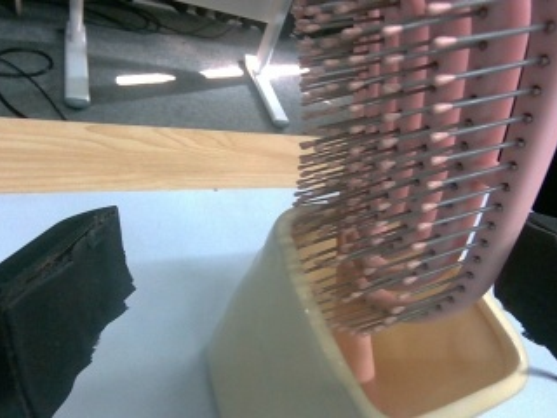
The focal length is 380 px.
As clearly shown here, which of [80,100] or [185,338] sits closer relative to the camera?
[185,338]

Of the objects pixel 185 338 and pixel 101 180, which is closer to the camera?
pixel 185 338

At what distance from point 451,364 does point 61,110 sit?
132.0cm

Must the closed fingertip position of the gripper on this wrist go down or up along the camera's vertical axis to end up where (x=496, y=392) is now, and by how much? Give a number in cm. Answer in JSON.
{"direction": "down", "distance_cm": 5.0}

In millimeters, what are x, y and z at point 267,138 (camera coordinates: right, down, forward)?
(-12, -74, 399)

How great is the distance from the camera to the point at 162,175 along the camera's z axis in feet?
1.01

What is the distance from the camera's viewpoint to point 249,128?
1478mm

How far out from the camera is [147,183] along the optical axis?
0.29m

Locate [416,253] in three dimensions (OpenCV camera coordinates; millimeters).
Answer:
(32, 10, 88)

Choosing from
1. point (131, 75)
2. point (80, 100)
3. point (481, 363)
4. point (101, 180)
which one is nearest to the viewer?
point (481, 363)

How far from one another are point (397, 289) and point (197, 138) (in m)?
0.28

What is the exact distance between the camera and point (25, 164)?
10.46 inches

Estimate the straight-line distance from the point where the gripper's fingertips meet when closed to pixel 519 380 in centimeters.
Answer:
8.9

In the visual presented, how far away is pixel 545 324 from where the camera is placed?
0.259 feet

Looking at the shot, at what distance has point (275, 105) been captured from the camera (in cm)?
157.8

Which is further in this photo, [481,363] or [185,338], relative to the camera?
[185,338]

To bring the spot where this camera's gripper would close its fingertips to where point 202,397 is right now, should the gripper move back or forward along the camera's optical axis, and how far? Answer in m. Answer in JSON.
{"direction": "forward", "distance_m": 0.076}

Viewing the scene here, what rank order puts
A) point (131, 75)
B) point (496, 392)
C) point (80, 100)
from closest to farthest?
1. point (496, 392)
2. point (80, 100)
3. point (131, 75)

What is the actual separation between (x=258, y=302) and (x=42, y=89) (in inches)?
54.02

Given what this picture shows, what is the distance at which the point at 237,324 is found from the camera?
155 millimetres

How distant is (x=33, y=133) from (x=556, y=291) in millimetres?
332

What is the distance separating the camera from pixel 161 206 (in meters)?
0.26

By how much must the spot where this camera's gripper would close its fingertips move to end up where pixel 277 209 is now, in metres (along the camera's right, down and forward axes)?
(-0.009, -0.007, 0.188)

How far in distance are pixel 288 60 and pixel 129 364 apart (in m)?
2.01

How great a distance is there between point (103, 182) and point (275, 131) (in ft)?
4.21

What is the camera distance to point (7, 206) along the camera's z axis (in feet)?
0.71

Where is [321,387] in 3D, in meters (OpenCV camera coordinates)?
(0.012, 0.051, 0.108)
